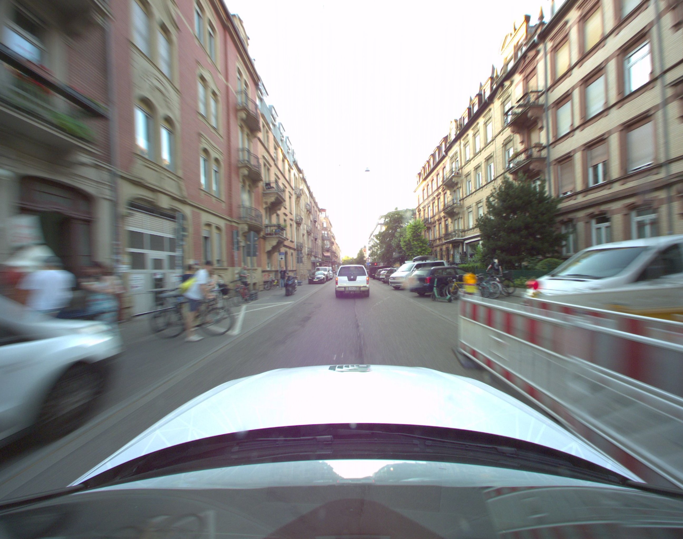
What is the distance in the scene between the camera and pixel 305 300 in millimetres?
12716

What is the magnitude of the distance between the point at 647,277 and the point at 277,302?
11514 mm

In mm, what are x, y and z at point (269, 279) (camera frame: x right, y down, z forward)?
(-6207, 959, 20708)

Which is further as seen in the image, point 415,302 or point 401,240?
point 401,240

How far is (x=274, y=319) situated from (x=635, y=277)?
27.7 feet

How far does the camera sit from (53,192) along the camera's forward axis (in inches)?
242

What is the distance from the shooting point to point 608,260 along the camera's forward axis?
6.54m

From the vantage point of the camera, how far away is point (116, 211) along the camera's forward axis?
7.36m

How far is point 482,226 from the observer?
1679 centimetres

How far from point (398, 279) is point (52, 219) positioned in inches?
641

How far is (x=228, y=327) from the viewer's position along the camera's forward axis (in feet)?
20.0

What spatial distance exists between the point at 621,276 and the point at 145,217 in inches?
514

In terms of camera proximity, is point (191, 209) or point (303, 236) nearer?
point (191, 209)

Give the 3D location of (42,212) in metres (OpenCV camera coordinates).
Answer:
(-6.87, -1.25, 5.79)

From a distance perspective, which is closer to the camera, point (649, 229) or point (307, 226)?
point (649, 229)

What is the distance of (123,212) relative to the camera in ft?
25.2

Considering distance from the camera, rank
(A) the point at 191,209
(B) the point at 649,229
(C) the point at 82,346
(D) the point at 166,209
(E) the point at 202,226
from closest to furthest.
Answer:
(C) the point at 82,346
(B) the point at 649,229
(D) the point at 166,209
(A) the point at 191,209
(E) the point at 202,226

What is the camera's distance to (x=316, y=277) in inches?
1087

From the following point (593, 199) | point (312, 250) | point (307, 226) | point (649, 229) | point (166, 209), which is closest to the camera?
point (649, 229)

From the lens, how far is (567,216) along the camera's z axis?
15330 millimetres

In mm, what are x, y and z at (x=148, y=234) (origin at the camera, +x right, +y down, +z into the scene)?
(-6977, -1154, 9000)

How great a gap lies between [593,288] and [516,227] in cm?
1114

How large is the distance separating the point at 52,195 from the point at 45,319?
6.10m
